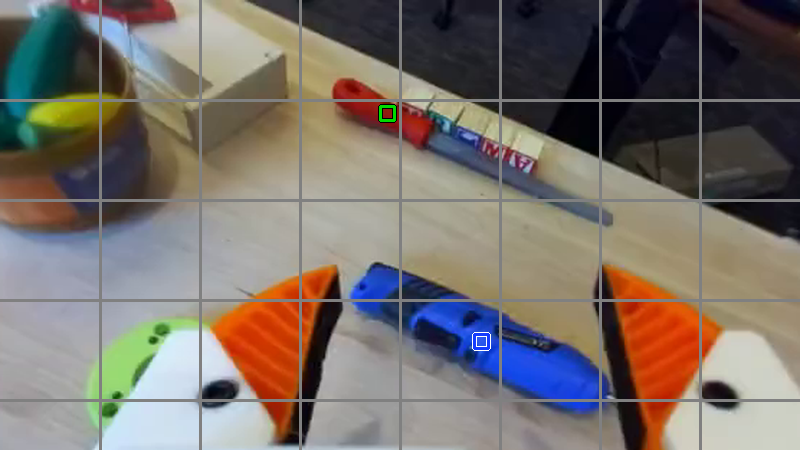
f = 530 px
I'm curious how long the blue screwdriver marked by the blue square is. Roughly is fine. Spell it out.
two hundred two millimetres
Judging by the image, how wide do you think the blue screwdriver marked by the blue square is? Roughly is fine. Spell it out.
forty-seven millimetres
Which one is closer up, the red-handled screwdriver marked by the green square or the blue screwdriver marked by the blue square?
the blue screwdriver
